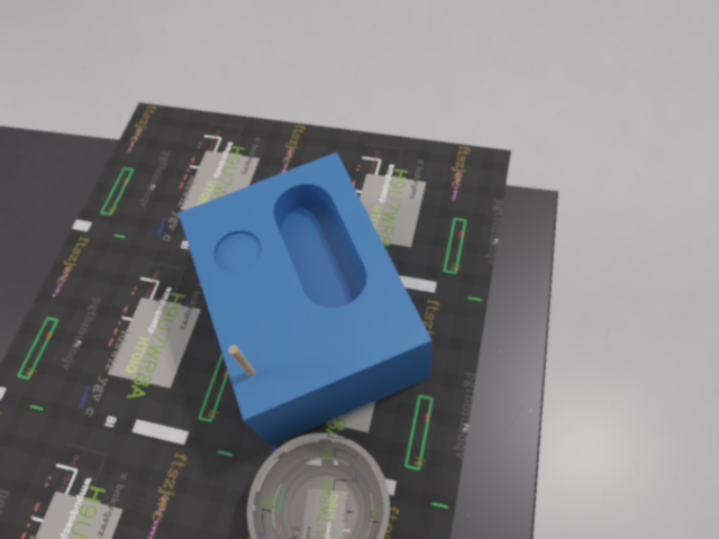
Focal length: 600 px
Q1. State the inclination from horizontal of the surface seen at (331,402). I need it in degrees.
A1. 90

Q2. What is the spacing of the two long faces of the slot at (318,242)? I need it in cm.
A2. 4.6

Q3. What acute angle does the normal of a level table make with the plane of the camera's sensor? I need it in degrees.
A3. 62

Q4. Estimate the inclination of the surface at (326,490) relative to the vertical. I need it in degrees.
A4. 90

